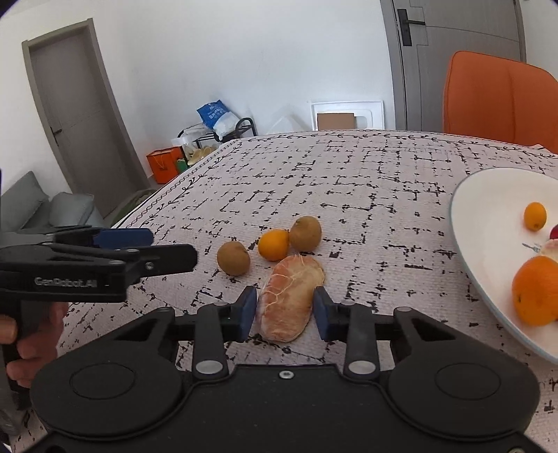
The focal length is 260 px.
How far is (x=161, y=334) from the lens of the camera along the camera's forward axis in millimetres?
70

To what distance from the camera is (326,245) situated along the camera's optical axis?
0.689 feet

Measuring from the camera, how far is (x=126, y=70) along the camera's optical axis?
6.069ft

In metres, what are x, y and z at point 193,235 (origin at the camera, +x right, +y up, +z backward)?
(-0.095, -0.005, -0.255)

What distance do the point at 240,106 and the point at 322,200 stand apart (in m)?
1.80

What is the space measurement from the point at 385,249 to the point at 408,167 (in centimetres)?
14.1

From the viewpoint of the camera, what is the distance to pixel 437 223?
0.646 ft

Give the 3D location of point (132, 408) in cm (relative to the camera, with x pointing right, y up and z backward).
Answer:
(-3.1, -3.6, -3.7)

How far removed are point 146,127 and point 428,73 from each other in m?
2.50

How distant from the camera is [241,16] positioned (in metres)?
1.29

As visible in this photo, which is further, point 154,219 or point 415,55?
point 415,55

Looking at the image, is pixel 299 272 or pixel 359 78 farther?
pixel 359 78

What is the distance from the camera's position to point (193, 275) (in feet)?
0.70

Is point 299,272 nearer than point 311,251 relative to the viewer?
Yes

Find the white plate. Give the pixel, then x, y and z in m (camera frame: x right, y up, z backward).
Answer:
[488, 216], at (0.170, 0.011, -0.170)

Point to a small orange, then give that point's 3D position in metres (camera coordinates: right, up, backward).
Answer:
[274, 244], at (-0.009, -0.011, -0.200)

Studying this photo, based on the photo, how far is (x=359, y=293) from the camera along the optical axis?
0.17 meters

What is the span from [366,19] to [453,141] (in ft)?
4.34

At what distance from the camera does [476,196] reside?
17.2 cm
